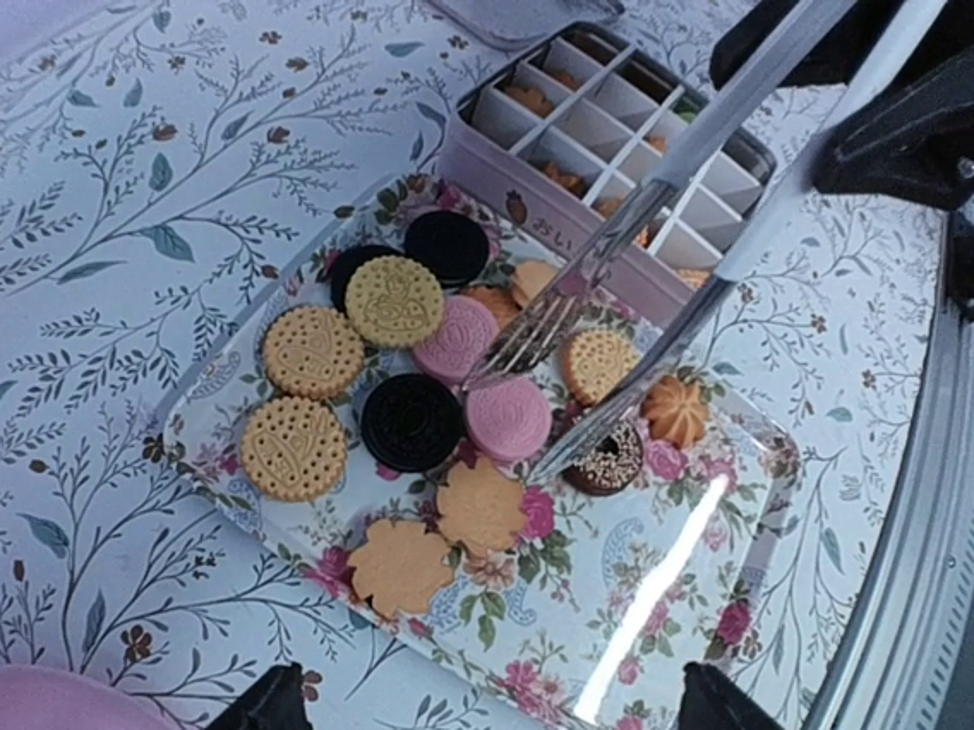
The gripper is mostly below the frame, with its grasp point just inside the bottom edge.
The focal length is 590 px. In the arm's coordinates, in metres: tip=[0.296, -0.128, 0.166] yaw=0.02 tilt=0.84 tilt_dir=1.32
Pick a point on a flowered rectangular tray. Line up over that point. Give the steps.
Flowered rectangular tray: pixel (578, 626)
Spot straight below the gripper: (390, 647)
Offset right in the picture ≈ 0.089 m
Offset up in the picture ≈ 0.008 m
Picture right, in the arm's axes = (cos(yaw), sin(yaw)) = (cos(0.02), sin(0.02)) = (1.000, 0.020)
Picture up, in the arm's axes = (-sin(yaw), cos(yaw)) = (-0.020, 1.000)
Move = offset right * picture right + offset up * picture up = 0.089 * (1.000, 0.020) + 0.008 * (-0.020, 1.000) = (0.089, 0.010) m
Target = tip + move = (0.296, -0.128) + (0.089, 0.010) = (0.385, -0.118) m
Distance to move = sqrt(0.089^2 + 0.010^2) = 0.090 m
Already lined up (within 0.02 m)? 0.090 >= 0.02, so no
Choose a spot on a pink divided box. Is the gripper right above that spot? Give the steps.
Pink divided box: pixel (606, 129)
Spot straight below the gripper: (390, 647)
Offset right in the picture ≈ 0.110 m
Offset up in the picture ≈ 0.292 m
Picture right, in the arm's axes = (cos(yaw), sin(yaw)) = (cos(0.02), sin(0.02)) = (1.000, 0.020)
Picture up, in the arm's axes = (-sin(yaw), cos(yaw)) = (-0.020, 1.000)
Move = offset right * picture right + offset up * picture up = 0.110 * (1.000, 0.020) + 0.292 * (-0.020, 1.000) = (0.104, 0.294) m
Target = tip + move = (0.296, -0.128) + (0.104, 0.294) = (0.400, 0.166) m
Distance to move = sqrt(0.104^2 + 0.294^2) = 0.312 m
Lined up (within 0.02 m)? 0.312 >= 0.02, so no
